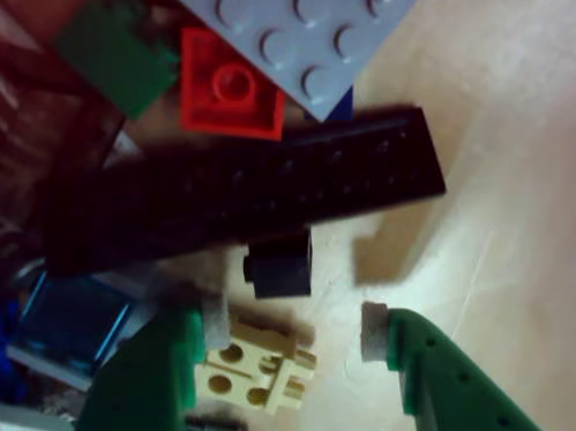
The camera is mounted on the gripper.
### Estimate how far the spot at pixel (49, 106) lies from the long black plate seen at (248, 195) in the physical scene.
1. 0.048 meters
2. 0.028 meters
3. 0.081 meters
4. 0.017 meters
1. 0.048 meters

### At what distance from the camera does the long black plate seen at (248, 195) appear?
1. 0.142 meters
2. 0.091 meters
2. 0.091 meters

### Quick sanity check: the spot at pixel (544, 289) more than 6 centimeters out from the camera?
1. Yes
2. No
1. Yes

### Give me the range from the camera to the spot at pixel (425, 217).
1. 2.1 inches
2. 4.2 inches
2. 4.2 inches

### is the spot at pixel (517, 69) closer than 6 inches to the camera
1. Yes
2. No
1. Yes

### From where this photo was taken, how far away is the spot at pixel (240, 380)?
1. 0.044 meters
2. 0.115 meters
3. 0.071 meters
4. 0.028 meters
2. 0.115 meters

